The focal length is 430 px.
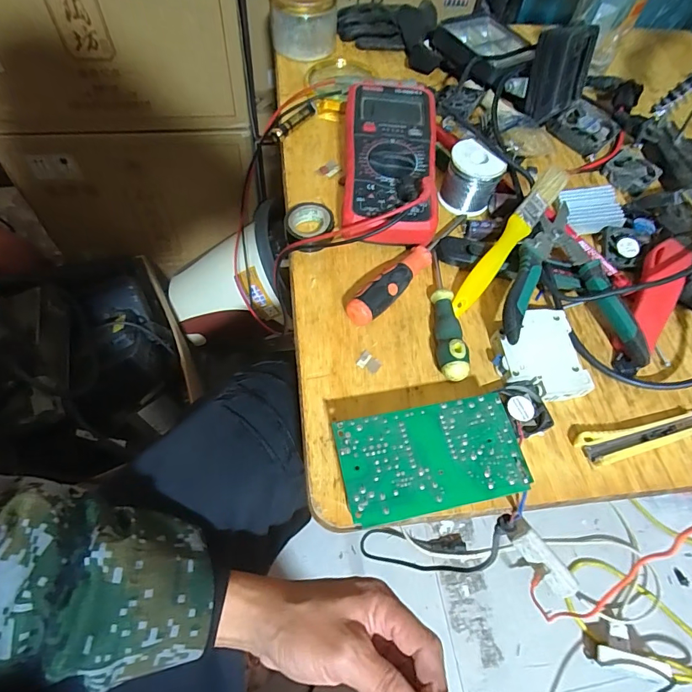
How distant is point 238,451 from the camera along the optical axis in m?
0.36

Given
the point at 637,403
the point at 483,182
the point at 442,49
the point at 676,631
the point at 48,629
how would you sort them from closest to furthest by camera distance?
the point at 48,629 < the point at 637,403 < the point at 483,182 < the point at 442,49 < the point at 676,631

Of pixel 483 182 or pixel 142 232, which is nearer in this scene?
pixel 483 182

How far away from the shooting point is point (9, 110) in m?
0.57

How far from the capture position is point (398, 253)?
1.356ft

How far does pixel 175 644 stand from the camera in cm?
28.4

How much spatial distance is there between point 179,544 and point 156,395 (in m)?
0.44

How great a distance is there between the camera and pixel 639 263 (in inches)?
16.14

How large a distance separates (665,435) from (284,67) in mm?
582

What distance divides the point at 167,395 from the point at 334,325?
463 millimetres

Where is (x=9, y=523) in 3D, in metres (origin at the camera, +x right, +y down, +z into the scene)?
(-0.219, 0.116, 0.281)

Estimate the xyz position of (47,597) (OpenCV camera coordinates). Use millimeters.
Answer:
(-179, 150, 258)

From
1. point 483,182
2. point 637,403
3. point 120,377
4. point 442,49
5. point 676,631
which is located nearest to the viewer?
point 637,403

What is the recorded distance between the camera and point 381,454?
0.29 m

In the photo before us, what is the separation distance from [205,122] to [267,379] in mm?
462

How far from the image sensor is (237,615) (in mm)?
295

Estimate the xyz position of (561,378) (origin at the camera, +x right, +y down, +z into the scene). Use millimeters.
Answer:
(170, 26, 340)

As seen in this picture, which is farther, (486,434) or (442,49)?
(442,49)

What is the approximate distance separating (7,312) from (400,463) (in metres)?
0.66

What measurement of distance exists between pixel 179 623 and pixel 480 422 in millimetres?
241

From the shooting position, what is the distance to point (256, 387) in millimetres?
396

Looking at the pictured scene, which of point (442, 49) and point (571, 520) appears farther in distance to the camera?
point (571, 520)

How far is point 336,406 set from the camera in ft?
1.09
